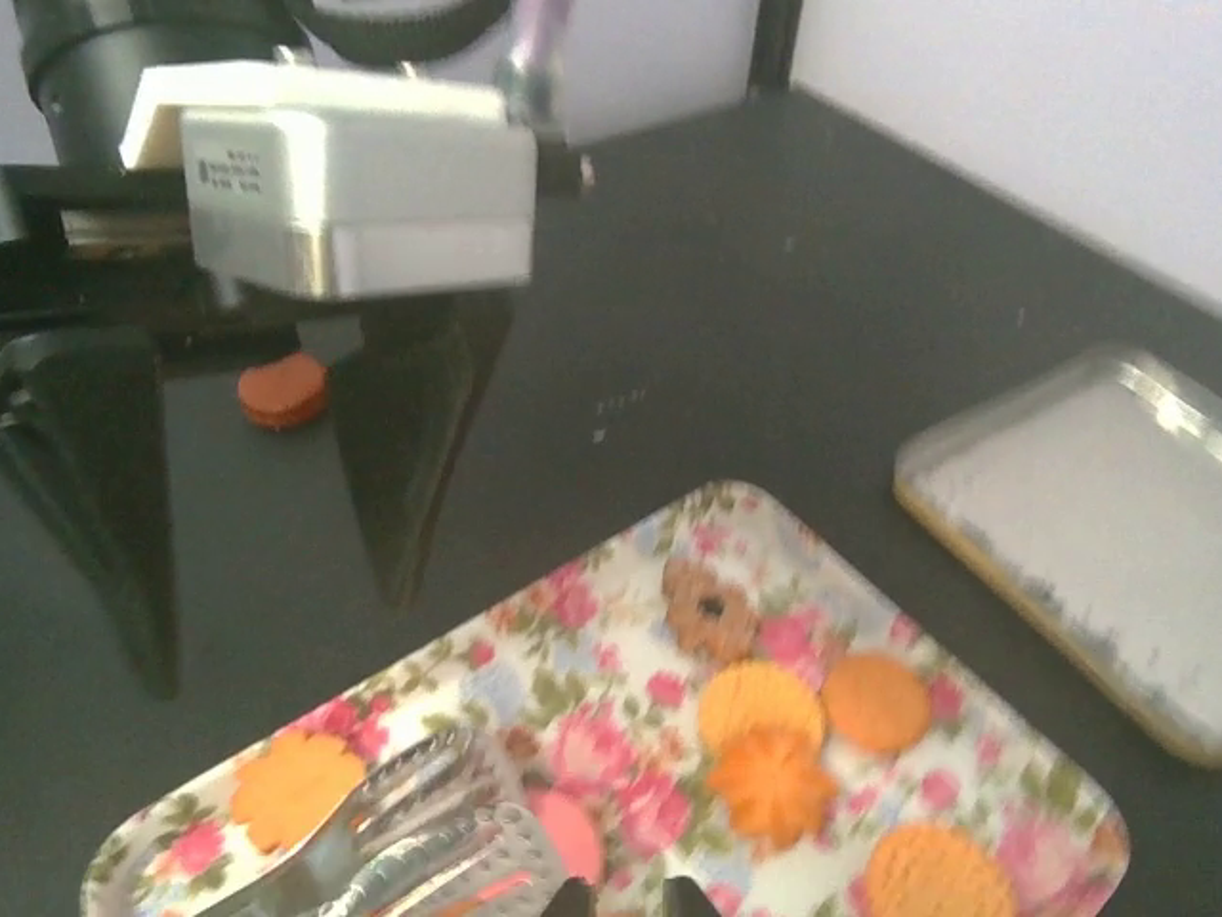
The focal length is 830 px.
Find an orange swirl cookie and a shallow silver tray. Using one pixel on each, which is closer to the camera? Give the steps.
Orange swirl cookie: pixel (755, 696), depth ≈ 31.7 cm
Shallow silver tray: pixel (1186, 554), depth ≈ 38.0 cm
Compare the depths: 31.7 < 38.0
Closer: orange swirl cookie
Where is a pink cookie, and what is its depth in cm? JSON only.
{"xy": [569, 826], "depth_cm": 28.5}
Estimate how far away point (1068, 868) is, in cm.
28.3
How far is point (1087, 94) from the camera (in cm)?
56.0
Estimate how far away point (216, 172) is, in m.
0.132
